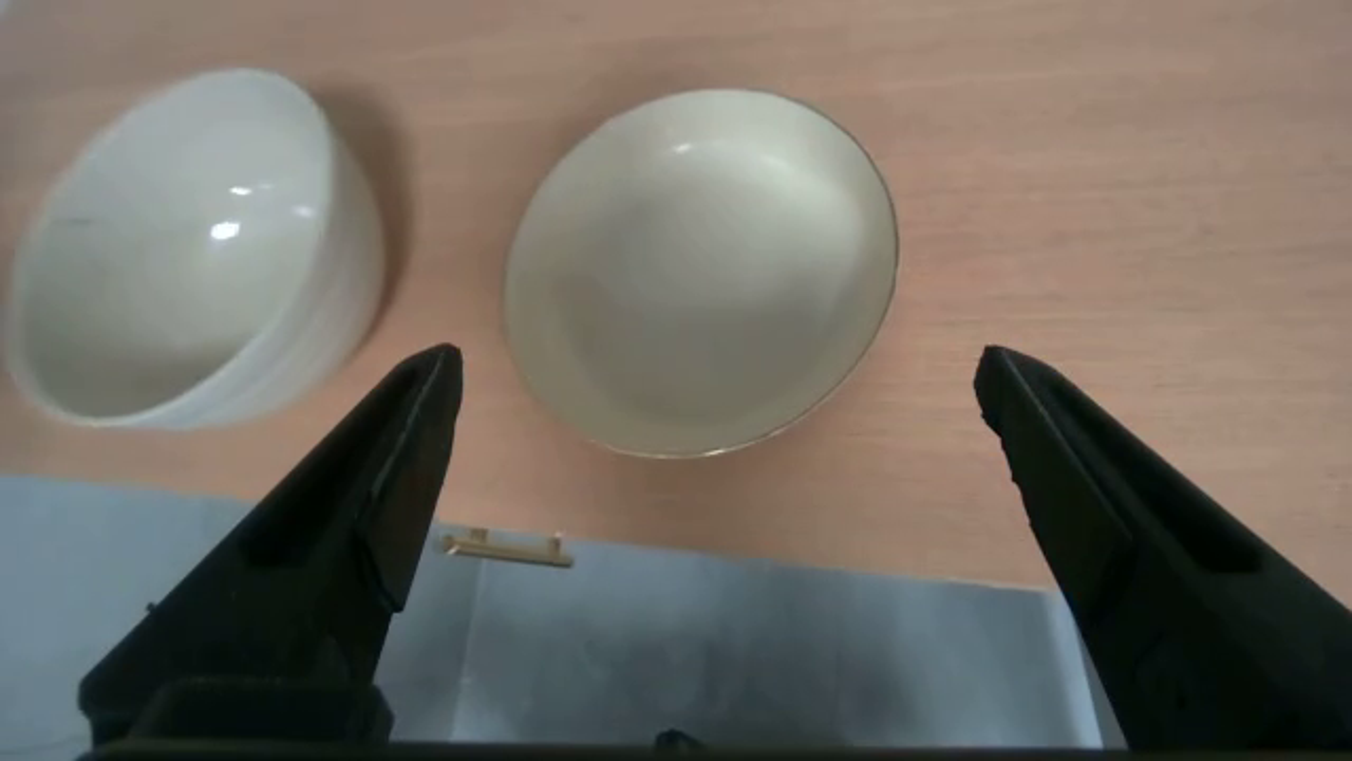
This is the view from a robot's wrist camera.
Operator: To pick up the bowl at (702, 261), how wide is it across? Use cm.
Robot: 15.3 centimetres.
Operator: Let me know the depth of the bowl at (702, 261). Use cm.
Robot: 29.8 centimetres.
